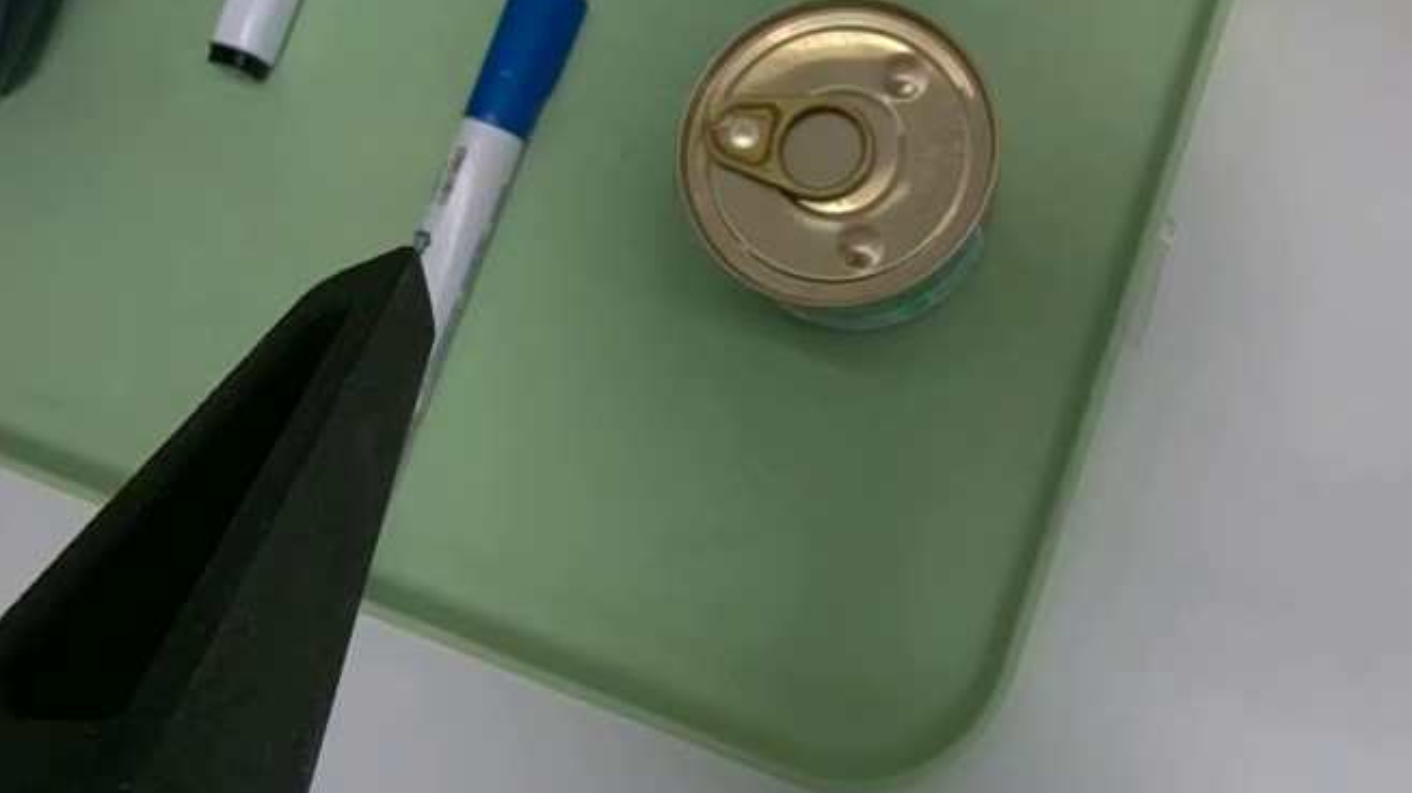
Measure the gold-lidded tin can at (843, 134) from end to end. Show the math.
True size ≈ 6.7 cm
Edge pixels: (801, 316), (875, 2)
Apparent size = sqrt((875 - 801)^2 + (316 - 2)^2) = 323 px
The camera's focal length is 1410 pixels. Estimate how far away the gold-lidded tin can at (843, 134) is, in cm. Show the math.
Distance = focal length * true size / apparent size = 1410 * 6.7 / 323 = 29.2 cm
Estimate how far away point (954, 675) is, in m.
0.30
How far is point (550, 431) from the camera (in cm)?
32.4
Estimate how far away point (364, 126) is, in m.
0.34
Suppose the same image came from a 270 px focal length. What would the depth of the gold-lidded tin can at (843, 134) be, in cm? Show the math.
Distance = focal length * true size / apparent size = 270 * 6.7 / 323 = 5.6 cm
